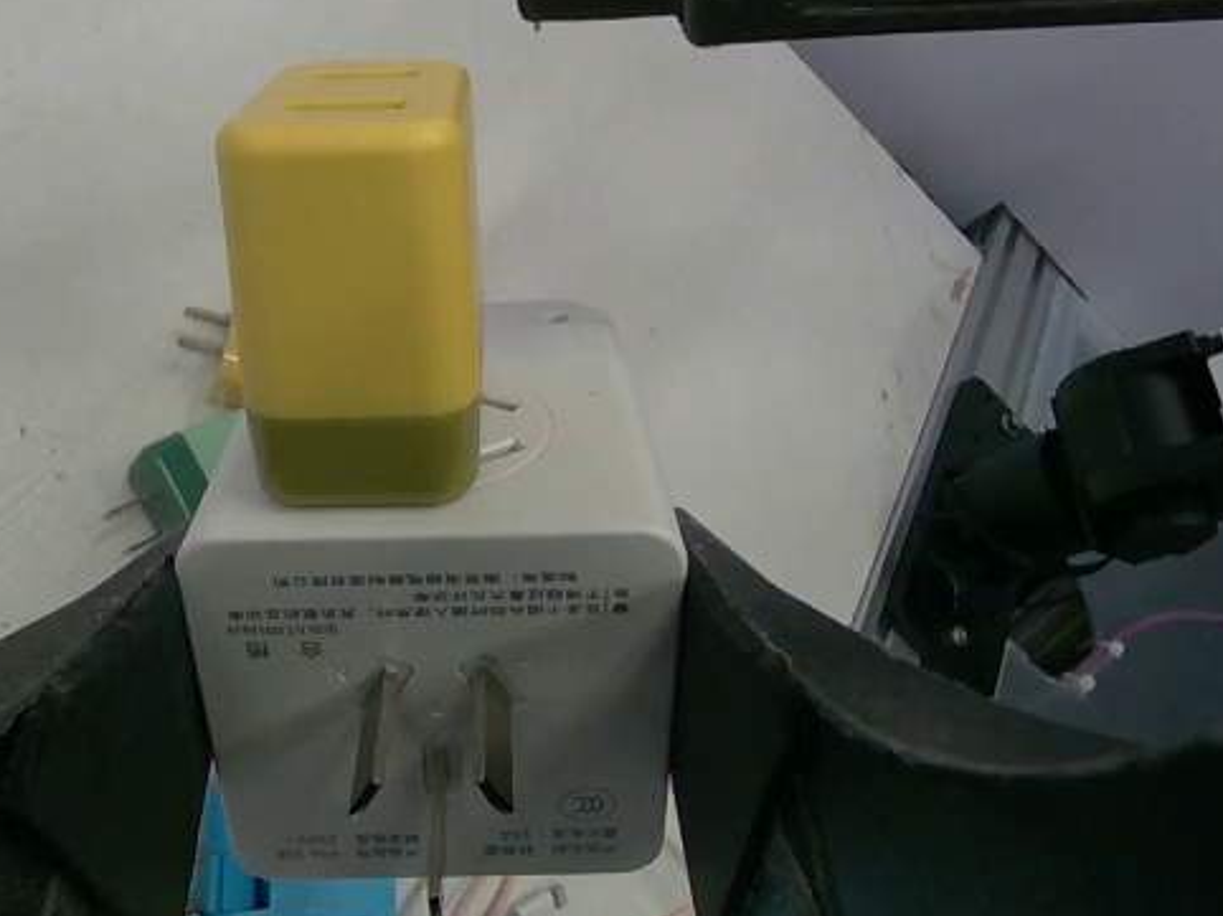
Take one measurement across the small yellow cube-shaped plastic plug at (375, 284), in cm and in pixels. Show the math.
Real span: about 2.6 cm
Edges: (233, 291), (479, 280)
Span in the image = sqrt((479 - 233)^2 + (291 - 280)^2) = 246 px
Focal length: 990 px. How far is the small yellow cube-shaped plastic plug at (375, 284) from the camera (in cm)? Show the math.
Distance from the camera = focal length * real span / span in the image = 990 * 2.6 / 246 = 10.5 cm
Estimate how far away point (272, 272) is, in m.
0.10
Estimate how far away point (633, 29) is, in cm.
59.1
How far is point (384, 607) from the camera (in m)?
0.11
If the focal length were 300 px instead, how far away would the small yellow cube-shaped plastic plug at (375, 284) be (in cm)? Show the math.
Distance from the camera = focal length * real span / span in the image = 300 * 2.6 / 246 = 3.2 cm
